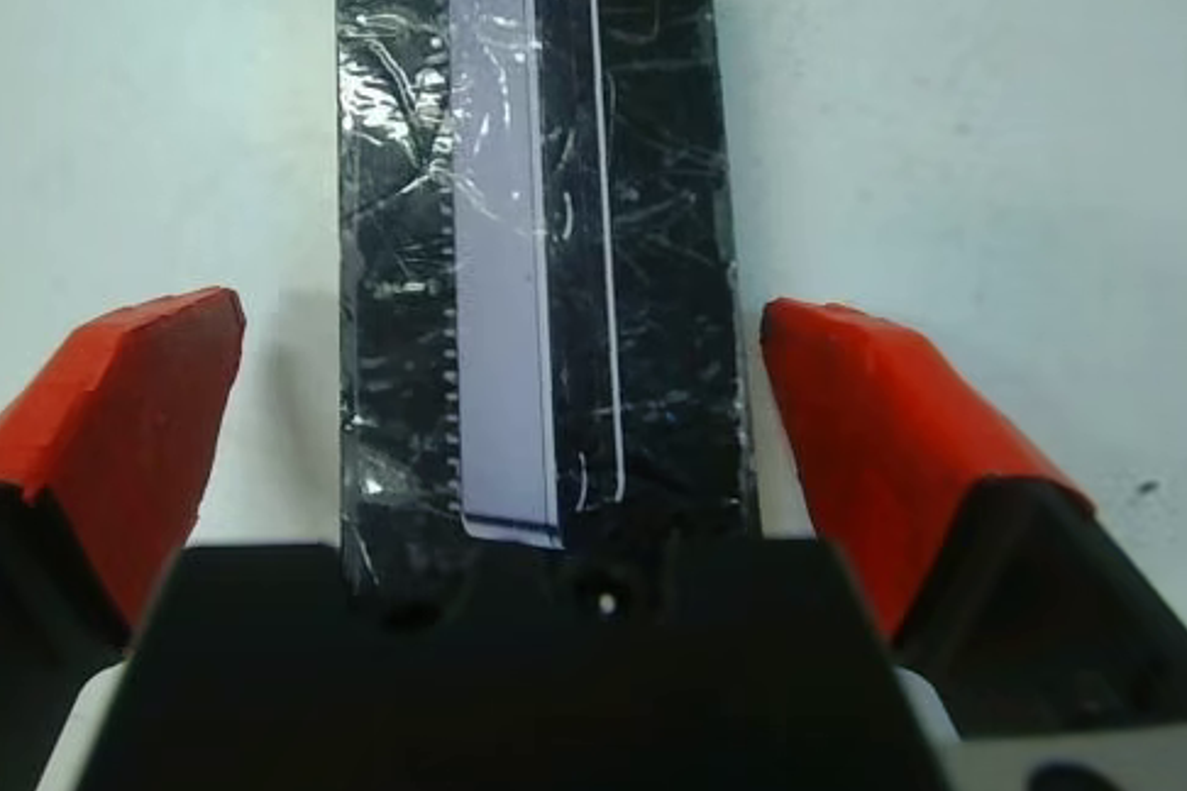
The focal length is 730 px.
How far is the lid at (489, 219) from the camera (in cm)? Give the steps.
Real size ≈ 5.4 cm
Opposite edges: (341, 232), (725, 200)
Apparent size = √((725 - 341)² + (232 - 200)²) = 385 px
Depth = focal length · real size / apparent size = 730 · 5.4 / 385 = 10.2 cm
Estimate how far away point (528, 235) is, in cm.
10.2
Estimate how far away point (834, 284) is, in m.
0.123
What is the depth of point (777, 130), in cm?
12.8
